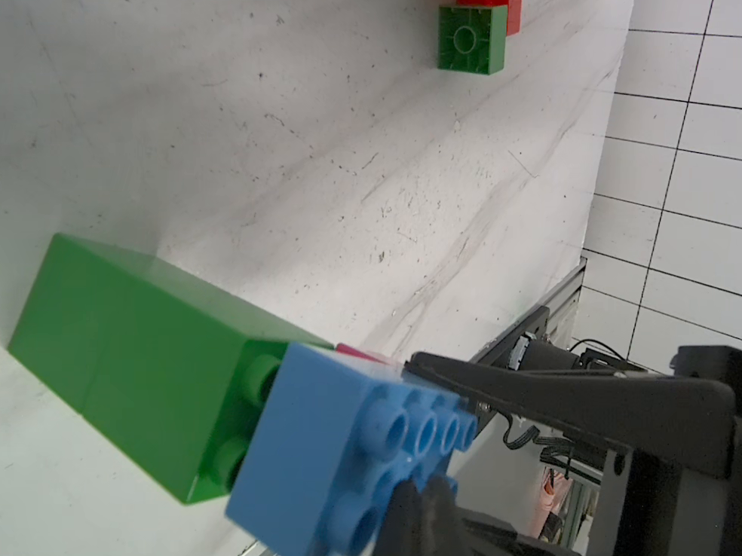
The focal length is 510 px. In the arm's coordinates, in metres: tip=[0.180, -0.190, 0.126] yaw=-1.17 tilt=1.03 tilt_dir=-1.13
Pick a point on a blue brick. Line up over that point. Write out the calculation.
Blue brick: at (357, 429)
Going straight down, the gripper lands at: (81, 312)
Offset right in the picture ≈ -0.003 m
Offset up in the picture ≈ 0.014 m, after correcting for the viewing angle (in raw pixels, the point is below the landing spot)
Picture right, in the arm's axes = (cos(yaw), sin(yaw)) = (cos(-1.17), sin(-1.17)) = (0.390, -0.921)
Picture up, in the arm's axes = (-sin(yaw), cos(yaw)) = (0.921, 0.390)
Move = offset right * picture right + offset up * picture up = -0.003 * (0.390, -0.921) + 0.014 * (0.921, 0.390) = (0.012, 0.008) m
Target = tip + move = (0.180, -0.190) + (0.012, 0.008) = (0.192, -0.182) m
Distance to move = sqrt(0.012^2 + 0.008^2) = 0.014 m
Already lined up (within 0.02 m)? 0.014 < 0.02, so yes
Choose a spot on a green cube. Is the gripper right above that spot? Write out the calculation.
Green cube: at (473, 28)
Going straight down, the gripper lands at: (81, 312)
Offset right in the picture ≈ 0.206 m
Offset up in the picture ≈ 0.054 m
Picture right, in the arm's axes = (cos(yaw), sin(yaw)) = (cos(-1.17), sin(-1.17)) = (0.390, -0.921)
Picture up, in the arm's axes = (-sin(yaw), cos(yaw)) = (0.921, 0.390)
Move = offset right * picture right + offset up * picture up = 0.206 * (0.390, -0.921) + 0.054 * (0.921, 0.390) = (0.130, -0.169) m
Target = tip + move = (0.180, -0.190) + (0.130, -0.169) = (0.310, -0.359) m
Distance to move = sqrt(0.130^2 + (-0.169)^2) = 0.213 m
Lined up (within 0.02 m)? 0.213 >= 0.02, so no
